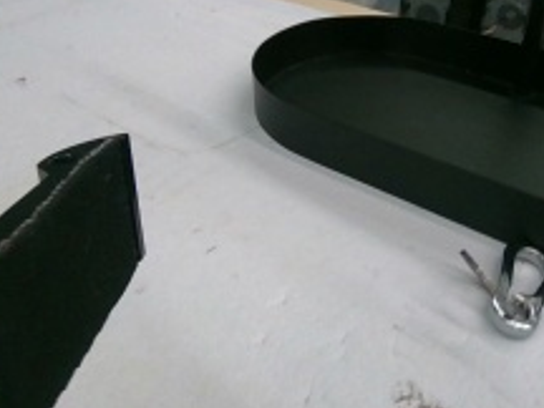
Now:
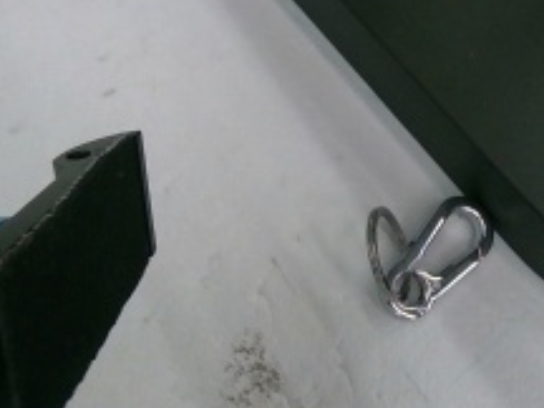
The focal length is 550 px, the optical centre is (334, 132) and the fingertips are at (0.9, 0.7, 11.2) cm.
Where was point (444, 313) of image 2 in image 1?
out of view
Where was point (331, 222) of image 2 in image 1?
[427, 290]
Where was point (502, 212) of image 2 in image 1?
out of view
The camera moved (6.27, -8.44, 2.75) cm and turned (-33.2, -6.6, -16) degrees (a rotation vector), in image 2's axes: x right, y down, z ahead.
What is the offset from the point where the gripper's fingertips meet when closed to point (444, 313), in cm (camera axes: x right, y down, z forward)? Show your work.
Same point in image 1: out of view, so can't triangulate
Depth: about 18.1 cm
Right of the camera = (x - centre x) * depth / focal length = (444 - 334) * 18.1 / 550 = 3.6 cm
Down from the camera = (y - centre y) * depth / focal length = (313 - 132) * 18.1 / 550 = 6.0 cm
Offset = (right, down, depth) - fingertips = (3.6, 6.0, 18.1) - (0.9, 0.7, 11.2) = (2.7, 5.3, 6.9) cm
Between the fingers? no
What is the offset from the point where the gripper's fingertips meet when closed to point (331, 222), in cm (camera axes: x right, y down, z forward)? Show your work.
Same point in image 1: (427, 290)
Lens distortion: small
Corrected for the turn = (427, 290) rotated by (33.2, 6.6, 16) degrees = (491, -4)
Parallax in y = -4 - 222 = -226 px
Pixels from centre = -4 - 132 = -136 px
Depth = (focal length * move down - pixels from centre * move ahead) / parallax = (550 * (-8.44) - (-136) * 2.75) / (-226) = (-4642 - (-374)) / (-226) = -4268 / (-226) = 18.9 cm
Right of the camera = (x - centre x) * depth / focal length = (331 - 334) * 18.9 / 550 = -0.1 cm
Down from the camera = (y - centre y) * depth / focal length = (222 - 132) * 18.9 / 550 = 3.1 cm
Offset = (right, down, depth) - fingertips = (-0.1, 3.1, 18.9) - (0.9, 0.7, 11.2) = (-1.0, 2.4, 7.7) cm
Between the fingers? no
